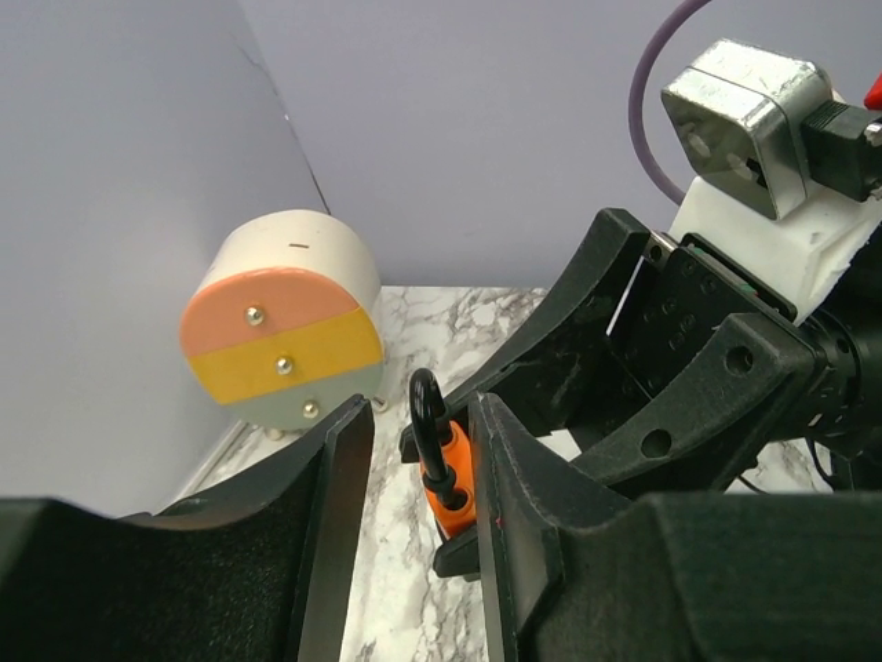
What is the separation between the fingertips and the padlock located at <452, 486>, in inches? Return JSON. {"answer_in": 1.5}
